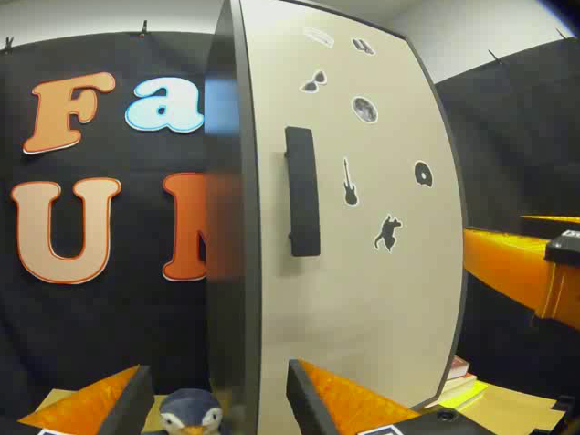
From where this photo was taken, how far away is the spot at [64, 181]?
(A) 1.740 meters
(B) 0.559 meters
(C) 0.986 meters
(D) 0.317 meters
(B)
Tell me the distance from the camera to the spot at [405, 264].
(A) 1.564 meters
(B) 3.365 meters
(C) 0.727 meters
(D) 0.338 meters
(D)
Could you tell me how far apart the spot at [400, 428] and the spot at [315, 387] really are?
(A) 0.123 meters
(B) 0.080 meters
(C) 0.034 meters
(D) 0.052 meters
(D)
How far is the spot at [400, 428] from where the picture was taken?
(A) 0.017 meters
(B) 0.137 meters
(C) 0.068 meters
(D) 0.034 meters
(C)
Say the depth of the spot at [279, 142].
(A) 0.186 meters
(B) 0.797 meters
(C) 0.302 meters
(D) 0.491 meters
(C)
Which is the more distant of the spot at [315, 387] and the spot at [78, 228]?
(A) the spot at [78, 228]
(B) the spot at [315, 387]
(A)
